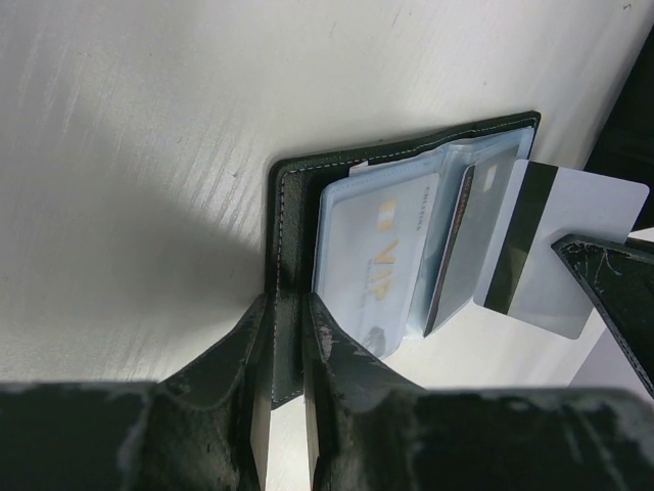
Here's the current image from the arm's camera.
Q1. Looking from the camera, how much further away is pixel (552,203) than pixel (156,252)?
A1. 10.1 centimetres

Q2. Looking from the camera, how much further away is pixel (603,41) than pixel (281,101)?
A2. 11.7 centimetres

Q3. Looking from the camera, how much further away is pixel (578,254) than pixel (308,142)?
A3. 8.0 centimetres

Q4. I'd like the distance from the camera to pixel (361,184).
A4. 14.1 centimetres

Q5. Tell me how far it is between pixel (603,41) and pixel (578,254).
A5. 11.4 centimetres

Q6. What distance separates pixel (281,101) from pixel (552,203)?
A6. 15.2 centimetres

